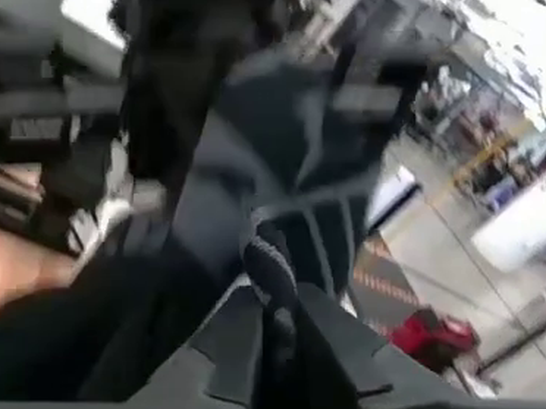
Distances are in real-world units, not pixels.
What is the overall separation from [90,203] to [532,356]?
10.305 feet

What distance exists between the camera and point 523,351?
304.9 cm

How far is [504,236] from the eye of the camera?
4.64m

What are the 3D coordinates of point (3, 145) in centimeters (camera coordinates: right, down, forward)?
(-10.8, -2.4, 18.2)

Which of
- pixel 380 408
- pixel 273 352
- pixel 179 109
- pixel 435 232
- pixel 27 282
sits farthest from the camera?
pixel 435 232

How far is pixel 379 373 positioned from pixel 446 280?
4.48 meters

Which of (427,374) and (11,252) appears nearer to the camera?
(427,374)

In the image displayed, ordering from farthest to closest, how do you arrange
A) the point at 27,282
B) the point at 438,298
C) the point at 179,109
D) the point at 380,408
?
the point at 438,298 → the point at 27,282 → the point at 179,109 → the point at 380,408

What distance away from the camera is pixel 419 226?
467.8cm

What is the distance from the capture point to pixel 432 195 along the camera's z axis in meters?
5.15

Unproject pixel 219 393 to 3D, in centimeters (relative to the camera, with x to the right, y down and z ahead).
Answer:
(-0.7, 2.4, 6.0)

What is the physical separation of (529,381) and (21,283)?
3.23 metres

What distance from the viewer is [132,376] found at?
0.367 feet

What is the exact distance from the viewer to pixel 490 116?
4932mm

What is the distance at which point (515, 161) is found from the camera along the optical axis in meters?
4.82

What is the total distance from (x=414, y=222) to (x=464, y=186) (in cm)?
73.1

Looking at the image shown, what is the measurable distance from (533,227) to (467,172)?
0.80 m

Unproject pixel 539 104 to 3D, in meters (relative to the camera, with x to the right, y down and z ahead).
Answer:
(2.451, -0.920, 4.724)

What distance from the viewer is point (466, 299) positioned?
4.10m

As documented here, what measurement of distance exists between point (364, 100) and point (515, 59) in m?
5.26

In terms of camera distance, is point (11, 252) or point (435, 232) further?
point (435, 232)

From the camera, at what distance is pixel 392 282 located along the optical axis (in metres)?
3.77

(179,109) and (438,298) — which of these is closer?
(179,109)
